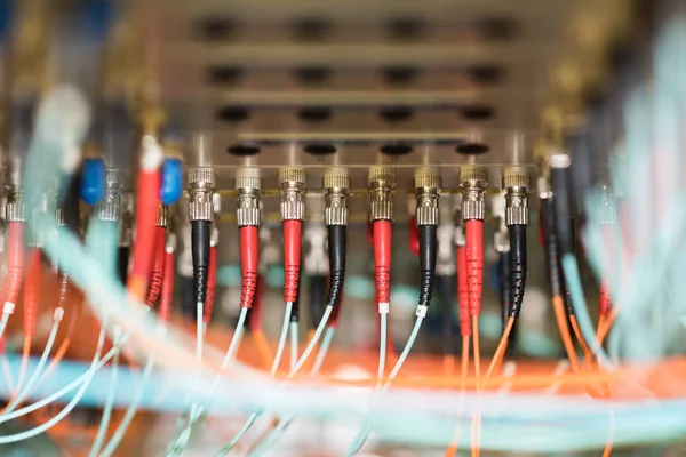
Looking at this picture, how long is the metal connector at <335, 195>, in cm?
Somewhere around 1.9 cm.
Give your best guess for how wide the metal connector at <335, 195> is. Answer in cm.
I'd estimate 0.8 cm.
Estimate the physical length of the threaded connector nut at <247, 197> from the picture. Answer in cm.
It measures roughly 1.9 cm.
